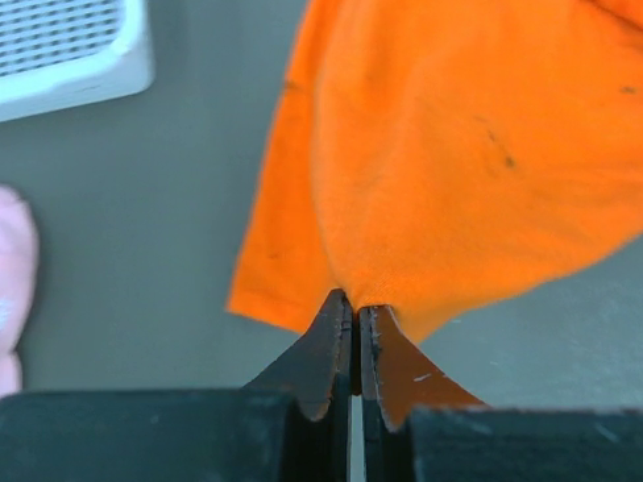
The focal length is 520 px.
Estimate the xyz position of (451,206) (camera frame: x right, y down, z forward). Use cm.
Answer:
(8.8, -2.4, 34.4)

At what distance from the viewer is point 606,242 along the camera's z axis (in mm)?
354

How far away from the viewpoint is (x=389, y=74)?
378mm

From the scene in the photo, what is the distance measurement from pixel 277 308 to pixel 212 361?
6.3 centimetres

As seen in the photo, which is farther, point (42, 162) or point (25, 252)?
point (42, 162)

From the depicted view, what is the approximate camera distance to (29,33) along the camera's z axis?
452mm

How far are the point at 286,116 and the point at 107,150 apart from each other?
5.95 inches

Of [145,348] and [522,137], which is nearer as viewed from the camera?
[522,137]

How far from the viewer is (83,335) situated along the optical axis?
1.335 feet

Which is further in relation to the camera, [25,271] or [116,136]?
[116,136]

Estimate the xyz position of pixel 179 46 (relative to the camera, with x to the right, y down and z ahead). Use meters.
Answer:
(-0.119, -0.164, 0.438)

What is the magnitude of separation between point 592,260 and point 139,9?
352mm

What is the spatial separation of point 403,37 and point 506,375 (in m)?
0.264

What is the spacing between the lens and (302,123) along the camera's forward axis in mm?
407

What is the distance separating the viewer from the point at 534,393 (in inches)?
14.18

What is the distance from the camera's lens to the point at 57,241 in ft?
1.386

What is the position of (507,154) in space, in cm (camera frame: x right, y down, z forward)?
(13.5, -6.3, 36.4)

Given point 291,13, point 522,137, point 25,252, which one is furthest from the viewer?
point 291,13

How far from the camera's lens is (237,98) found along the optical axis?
42.4 cm

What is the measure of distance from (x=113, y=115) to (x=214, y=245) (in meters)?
0.143

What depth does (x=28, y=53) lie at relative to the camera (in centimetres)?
44.9

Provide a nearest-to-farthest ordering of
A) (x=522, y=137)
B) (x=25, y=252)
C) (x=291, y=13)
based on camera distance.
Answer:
(x=522, y=137)
(x=25, y=252)
(x=291, y=13)

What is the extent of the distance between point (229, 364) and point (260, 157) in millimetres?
162
